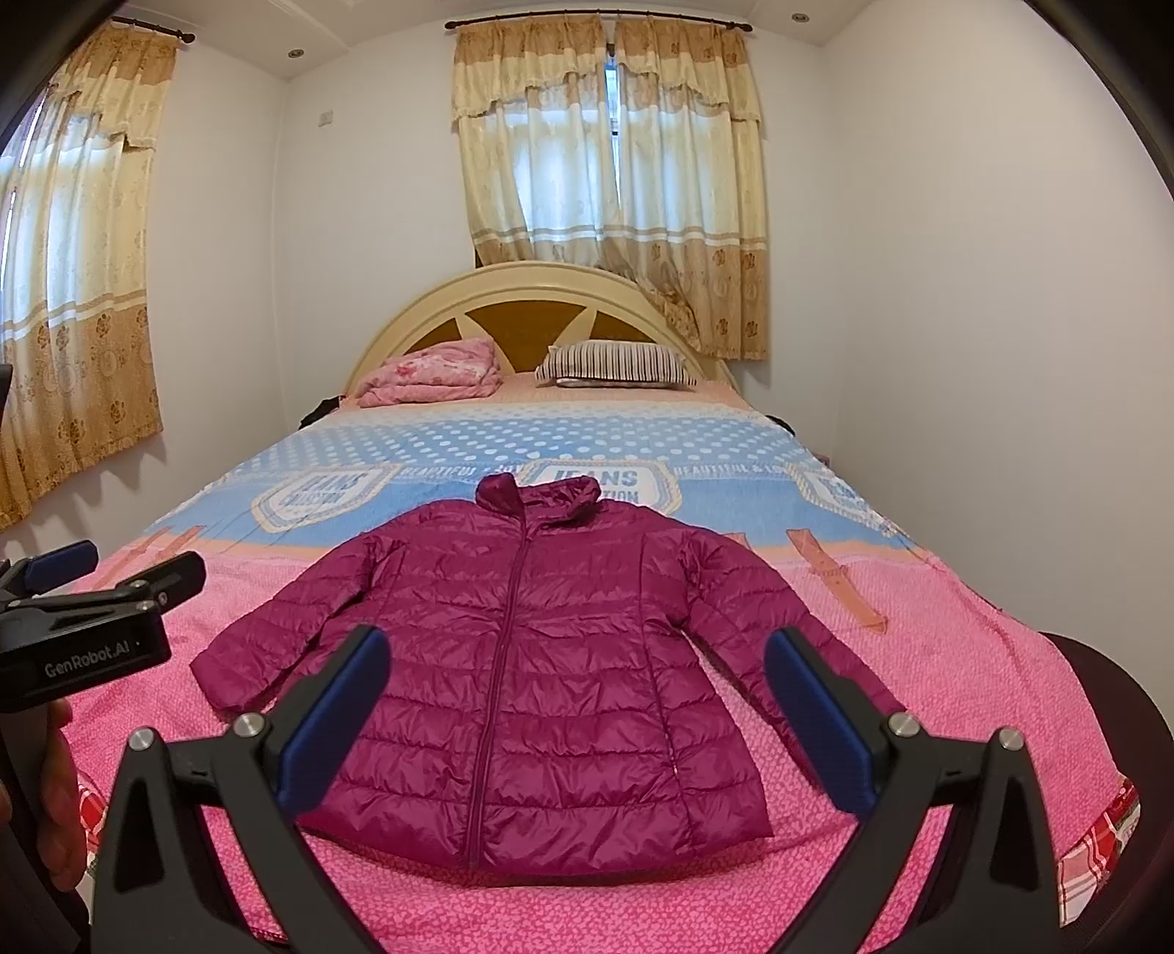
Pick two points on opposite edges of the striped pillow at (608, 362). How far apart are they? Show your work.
Real size ≈ 56.6 cm
Endpoints: (542, 362), (684, 364)
Size in pixels = √((684 − 542)² + (364 − 362)²) = 142 px
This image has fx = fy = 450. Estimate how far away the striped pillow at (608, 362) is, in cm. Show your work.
Distance = focal length × real size / size in pixels = 450 × 56.6 / 142 = 179.4 cm
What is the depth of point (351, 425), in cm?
138.5
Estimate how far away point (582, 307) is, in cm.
188.8
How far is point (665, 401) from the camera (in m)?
1.537
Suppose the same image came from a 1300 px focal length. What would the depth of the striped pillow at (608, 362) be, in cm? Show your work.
Distance = focal length × real size / size in pixels = 1300 × 56.6 / 142 = 518.2 cm
